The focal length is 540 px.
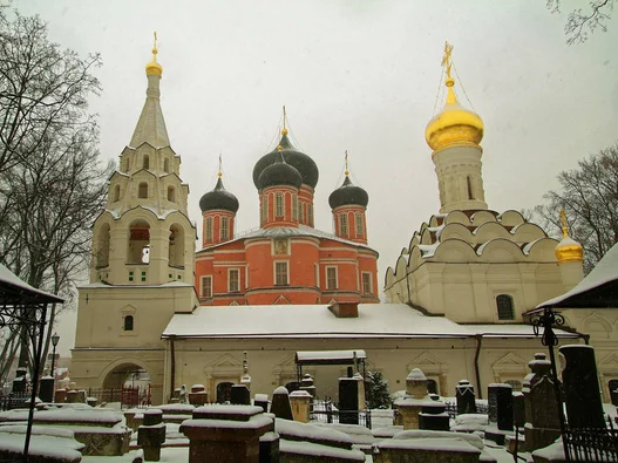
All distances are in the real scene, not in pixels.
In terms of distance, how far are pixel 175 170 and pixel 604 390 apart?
67.8 feet

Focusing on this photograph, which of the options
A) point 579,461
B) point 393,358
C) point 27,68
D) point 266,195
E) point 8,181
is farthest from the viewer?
point 266,195

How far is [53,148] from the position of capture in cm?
1718

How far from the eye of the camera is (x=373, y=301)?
3445 centimetres

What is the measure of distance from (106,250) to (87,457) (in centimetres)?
1677

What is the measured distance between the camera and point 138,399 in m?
22.7

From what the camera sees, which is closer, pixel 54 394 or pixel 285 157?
pixel 54 394

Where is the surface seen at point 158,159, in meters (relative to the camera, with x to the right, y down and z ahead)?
(-6.80, -3.24, 24.12)

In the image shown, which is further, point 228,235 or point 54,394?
point 228,235

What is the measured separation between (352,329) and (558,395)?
47.2ft

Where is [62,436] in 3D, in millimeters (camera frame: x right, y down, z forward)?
(-3354, 2794, 7234)

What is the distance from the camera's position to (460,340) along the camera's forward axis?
72.4 ft

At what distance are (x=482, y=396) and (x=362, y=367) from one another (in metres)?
5.31

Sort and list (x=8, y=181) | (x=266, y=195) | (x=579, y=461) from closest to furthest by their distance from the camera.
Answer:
(x=579, y=461)
(x=8, y=181)
(x=266, y=195)

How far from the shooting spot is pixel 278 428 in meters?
6.96

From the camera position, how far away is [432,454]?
6828mm

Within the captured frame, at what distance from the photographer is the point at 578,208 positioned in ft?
88.1

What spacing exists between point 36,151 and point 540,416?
50.0ft

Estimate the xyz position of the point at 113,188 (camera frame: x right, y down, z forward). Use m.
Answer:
(-8.83, -1.96, 23.98)

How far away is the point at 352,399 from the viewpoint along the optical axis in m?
14.0

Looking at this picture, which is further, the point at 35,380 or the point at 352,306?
the point at 352,306

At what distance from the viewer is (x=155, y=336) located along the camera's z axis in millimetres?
22272

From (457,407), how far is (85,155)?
15679 mm
